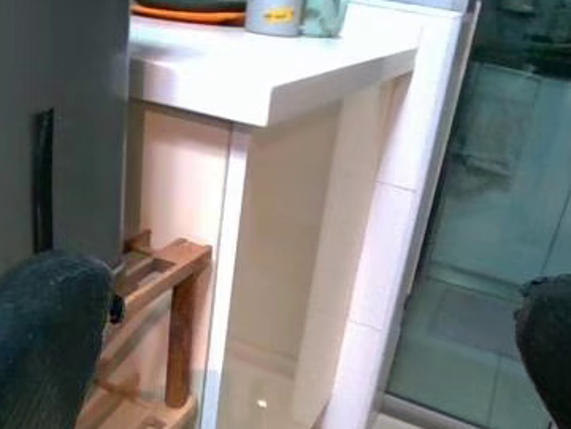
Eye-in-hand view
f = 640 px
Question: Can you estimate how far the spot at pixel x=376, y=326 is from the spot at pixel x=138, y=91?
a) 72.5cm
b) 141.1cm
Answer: a

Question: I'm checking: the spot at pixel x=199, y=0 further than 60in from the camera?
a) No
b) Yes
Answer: a

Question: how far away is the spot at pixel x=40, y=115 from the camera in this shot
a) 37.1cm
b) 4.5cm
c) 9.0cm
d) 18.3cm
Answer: a

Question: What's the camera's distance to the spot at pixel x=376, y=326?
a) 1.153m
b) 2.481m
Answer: a

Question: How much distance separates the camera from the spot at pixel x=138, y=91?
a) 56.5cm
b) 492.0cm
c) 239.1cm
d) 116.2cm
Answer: a

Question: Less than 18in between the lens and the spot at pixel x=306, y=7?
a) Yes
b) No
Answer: b

